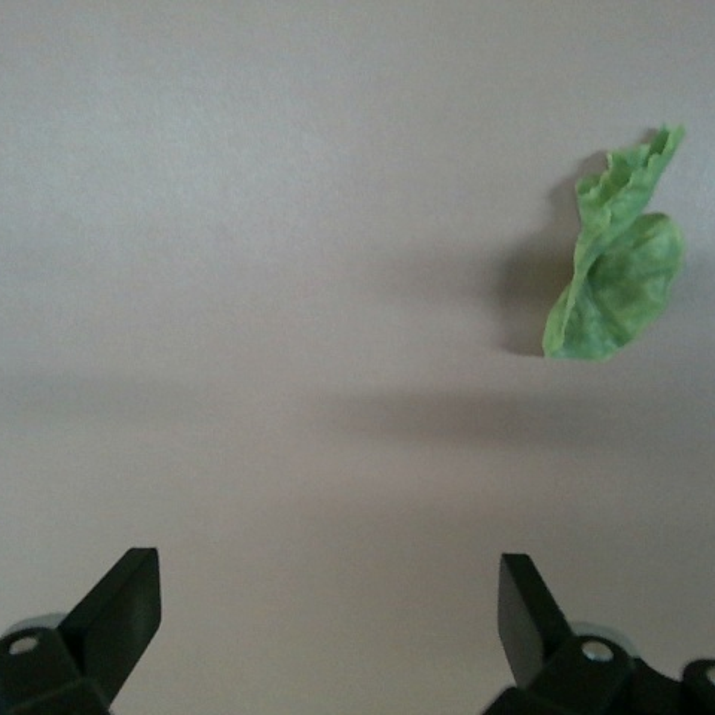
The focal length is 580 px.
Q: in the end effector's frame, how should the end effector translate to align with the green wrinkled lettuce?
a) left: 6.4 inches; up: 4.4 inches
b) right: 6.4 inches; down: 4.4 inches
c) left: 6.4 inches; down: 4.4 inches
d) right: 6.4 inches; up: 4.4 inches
d
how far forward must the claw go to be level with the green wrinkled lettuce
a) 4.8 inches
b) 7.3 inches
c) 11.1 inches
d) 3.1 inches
b
